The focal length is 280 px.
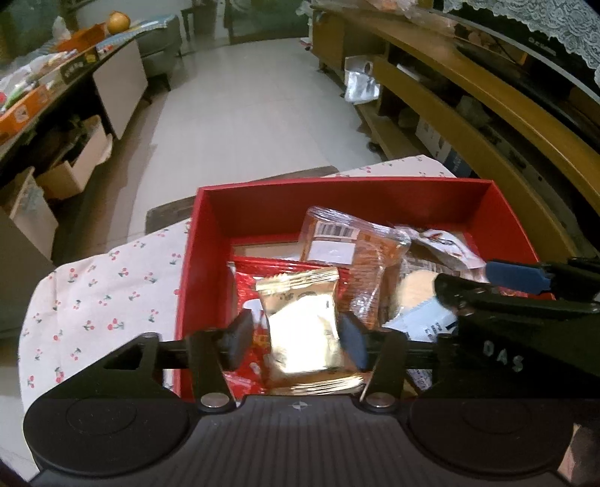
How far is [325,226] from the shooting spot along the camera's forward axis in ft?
0.75

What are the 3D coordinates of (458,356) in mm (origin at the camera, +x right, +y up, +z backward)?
(53, -34, -78)

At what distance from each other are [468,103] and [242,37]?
226.7 centimetres

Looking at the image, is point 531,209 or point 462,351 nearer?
point 462,351

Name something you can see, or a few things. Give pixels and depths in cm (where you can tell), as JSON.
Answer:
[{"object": "red wrapper", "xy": [276, 269]}, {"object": "red box", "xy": [337, 194], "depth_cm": 23.1}, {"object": "cherry-print cloth", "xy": [101, 296], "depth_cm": 23.0}]

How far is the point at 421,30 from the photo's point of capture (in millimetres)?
576

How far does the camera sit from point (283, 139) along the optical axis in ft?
2.85

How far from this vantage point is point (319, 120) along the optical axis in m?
0.95

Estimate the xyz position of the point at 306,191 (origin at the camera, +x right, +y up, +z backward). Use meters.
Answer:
(0.006, 0.050, -0.226)

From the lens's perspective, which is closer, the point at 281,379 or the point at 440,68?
the point at 281,379

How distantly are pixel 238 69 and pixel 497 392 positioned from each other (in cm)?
175.1

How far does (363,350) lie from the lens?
0.10m

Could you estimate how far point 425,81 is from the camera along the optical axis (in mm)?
455

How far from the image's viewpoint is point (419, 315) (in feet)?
0.54

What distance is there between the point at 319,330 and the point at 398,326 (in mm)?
61

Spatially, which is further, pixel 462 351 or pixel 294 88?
pixel 294 88

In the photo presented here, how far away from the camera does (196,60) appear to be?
158.4 centimetres

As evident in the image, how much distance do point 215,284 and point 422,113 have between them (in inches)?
19.72
